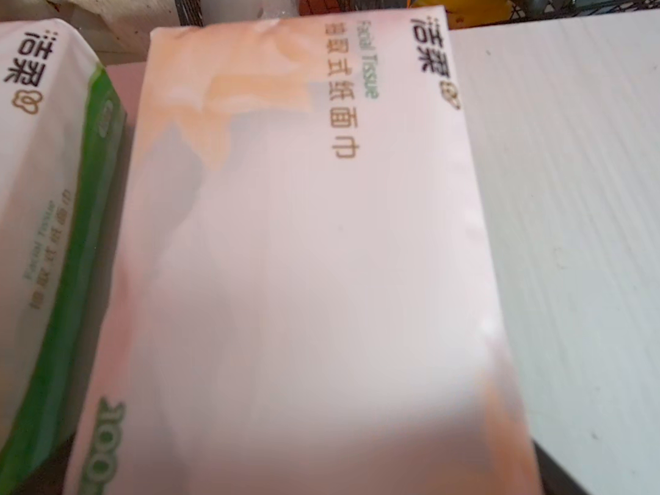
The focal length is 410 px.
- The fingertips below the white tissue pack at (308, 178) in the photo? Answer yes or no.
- Yes
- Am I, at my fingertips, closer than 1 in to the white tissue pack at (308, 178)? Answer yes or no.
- No
